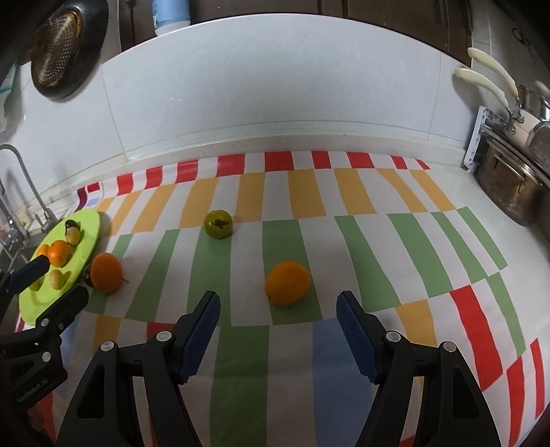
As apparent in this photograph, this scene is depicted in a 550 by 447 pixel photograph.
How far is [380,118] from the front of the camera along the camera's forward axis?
298mm

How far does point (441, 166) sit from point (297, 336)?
42.6 centimetres

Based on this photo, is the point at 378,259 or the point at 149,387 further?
the point at 378,259

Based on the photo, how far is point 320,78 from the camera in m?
0.25

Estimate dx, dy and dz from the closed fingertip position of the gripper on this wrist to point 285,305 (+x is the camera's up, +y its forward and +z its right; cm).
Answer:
(-1.5, 2.4, 0.5)

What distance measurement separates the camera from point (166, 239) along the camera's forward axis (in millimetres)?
217

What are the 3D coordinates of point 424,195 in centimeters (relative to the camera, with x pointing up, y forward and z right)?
(6.2, 25.7, 21.7)

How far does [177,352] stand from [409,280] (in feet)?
0.62

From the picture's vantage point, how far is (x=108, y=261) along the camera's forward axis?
15.6 centimetres

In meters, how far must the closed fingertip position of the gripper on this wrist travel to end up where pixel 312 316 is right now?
0.04

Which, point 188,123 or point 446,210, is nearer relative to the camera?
point 446,210

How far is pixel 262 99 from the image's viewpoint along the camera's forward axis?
0.890 feet

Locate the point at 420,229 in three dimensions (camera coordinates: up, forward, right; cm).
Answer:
(0.9, 21.1, 16.8)

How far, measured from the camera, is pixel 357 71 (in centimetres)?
23.8

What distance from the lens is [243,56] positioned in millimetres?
216

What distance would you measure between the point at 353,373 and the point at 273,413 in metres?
0.06

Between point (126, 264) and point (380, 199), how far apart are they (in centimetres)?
32.0

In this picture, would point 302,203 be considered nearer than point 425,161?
Yes

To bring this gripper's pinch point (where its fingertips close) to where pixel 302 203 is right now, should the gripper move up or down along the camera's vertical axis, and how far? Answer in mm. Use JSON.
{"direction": "up", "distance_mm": 77}

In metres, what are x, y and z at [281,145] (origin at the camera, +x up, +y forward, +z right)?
(0.145, 0.313, 0.005)

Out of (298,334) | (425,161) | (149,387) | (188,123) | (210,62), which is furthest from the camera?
(425,161)

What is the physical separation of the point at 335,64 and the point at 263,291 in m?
0.33

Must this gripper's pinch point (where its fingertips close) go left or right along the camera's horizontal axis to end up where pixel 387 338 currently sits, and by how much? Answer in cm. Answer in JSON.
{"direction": "right", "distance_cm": 4.2}

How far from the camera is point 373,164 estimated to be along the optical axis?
0.31 metres

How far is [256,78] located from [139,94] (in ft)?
0.63

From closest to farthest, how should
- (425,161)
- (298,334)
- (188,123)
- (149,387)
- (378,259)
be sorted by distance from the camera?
(149,387)
(298,334)
(378,259)
(188,123)
(425,161)

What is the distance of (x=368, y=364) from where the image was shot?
0.218 ft
